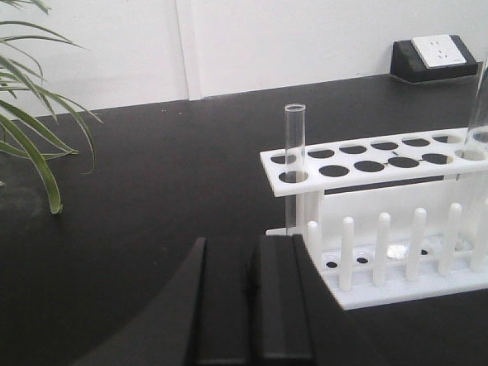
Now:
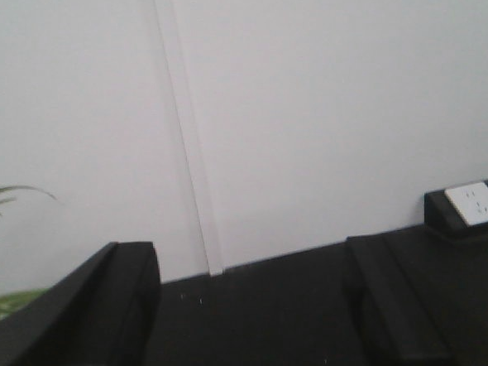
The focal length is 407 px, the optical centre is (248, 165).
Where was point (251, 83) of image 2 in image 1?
out of view
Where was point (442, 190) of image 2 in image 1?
[410, 39]
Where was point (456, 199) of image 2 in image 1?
[421, 46]
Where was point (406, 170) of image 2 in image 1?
[379, 16]
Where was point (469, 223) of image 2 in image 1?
[429, 66]
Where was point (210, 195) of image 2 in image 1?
[193, 18]
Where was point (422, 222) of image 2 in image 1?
[388, 70]
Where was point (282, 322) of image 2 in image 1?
[252, 123]
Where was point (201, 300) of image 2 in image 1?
[180, 113]
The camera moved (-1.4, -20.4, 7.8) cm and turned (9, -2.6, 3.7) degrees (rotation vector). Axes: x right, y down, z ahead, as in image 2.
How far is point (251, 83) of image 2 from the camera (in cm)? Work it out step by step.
Match in image 1: out of view, so can't triangulate
Depth by eye ≈ 70.4 cm
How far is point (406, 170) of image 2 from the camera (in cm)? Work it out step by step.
Match in image 1: (379, 16)
Lens distortion: small
Corrected for the turn = (379, 16) rotated by (-9, 2.6, -3.7) degrees = (386, 75)
Disparity in y = 75 - 170 = -95 px
Pixels from centre = 75 - 165 = -90 px
Depth = (focal length * move down - pixels from centre * move ahead) / disparity = (407 * (-20.4) - (-90) * 7.8) / (-95) = (-8302.8 - (-702)) / (-95) = -7600.8 / (-95) = 80.0 cm
